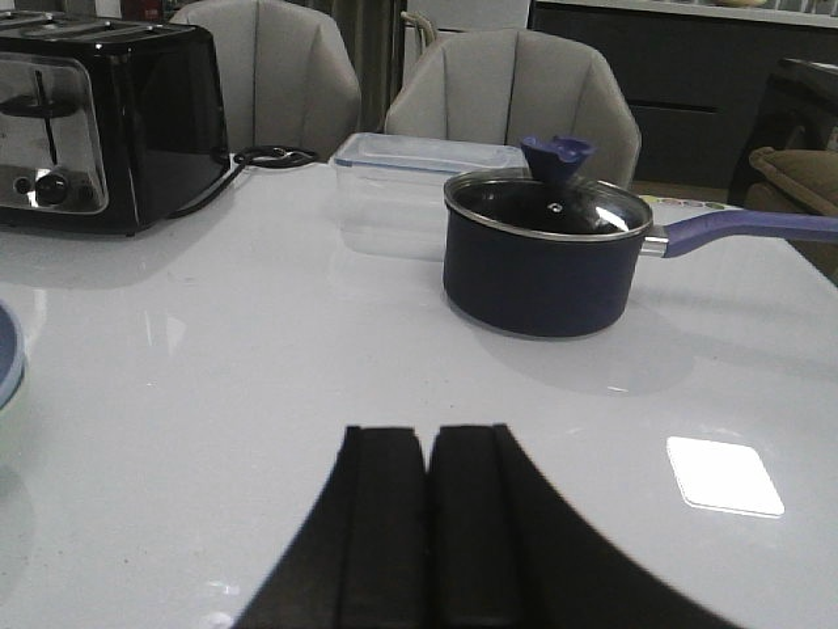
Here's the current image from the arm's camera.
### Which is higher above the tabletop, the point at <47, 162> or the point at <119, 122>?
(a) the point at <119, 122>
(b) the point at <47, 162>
a

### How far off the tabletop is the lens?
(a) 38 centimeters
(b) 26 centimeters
b

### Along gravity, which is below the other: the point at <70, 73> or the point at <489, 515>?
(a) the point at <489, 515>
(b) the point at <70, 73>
b

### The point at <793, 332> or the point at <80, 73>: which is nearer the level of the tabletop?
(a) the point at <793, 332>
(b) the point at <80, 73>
a

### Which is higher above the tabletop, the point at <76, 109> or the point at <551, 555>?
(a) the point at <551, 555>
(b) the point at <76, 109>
a

